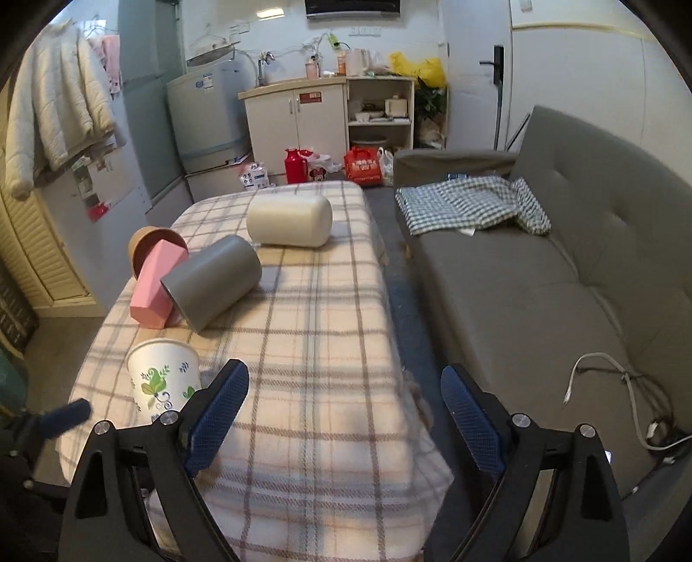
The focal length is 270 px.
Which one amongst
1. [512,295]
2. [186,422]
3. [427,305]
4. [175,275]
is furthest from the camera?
[427,305]

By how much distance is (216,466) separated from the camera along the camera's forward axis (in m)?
0.157

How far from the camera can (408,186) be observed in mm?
1003

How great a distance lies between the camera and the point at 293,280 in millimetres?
311

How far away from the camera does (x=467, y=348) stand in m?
0.479

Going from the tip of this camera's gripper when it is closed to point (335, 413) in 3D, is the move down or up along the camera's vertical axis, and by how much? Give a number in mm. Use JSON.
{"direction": "down", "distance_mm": 60}

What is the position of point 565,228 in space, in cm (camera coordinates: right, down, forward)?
(70.5, -19.9, 62.5)

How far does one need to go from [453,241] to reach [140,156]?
1.815m

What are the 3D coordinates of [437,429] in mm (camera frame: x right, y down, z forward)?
(220, 334, 555)

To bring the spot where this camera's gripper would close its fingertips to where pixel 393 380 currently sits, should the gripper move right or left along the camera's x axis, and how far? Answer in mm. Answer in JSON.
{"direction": "right", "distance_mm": 39}

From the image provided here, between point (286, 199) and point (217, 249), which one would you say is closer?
point (217, 249)

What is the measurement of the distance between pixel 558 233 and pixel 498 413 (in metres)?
0.907

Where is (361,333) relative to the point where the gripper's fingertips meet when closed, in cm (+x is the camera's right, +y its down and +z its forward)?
(1.4, 0.4, 12.1)

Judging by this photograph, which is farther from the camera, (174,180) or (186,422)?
(174,180)

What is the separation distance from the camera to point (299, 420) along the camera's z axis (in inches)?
7.45

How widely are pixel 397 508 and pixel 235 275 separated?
0.828 ft

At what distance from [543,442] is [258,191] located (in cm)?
59.9

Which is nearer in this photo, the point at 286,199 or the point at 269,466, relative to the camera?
the point at 269,466

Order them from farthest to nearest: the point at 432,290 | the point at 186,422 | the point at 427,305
the point at 427,305 > the point at 432,290 > the point at 186,422

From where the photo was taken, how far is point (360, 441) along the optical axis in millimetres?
176

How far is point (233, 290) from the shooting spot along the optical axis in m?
0.259

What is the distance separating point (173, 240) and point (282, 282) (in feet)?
0.550

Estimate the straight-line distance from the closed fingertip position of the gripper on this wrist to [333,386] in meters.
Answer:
0.093

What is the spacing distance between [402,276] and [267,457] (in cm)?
92.2

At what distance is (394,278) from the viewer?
3.366ft

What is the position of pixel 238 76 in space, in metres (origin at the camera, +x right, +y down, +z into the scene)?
(-0.828, -1.655, 1.432)

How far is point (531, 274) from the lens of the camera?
1.944 ft
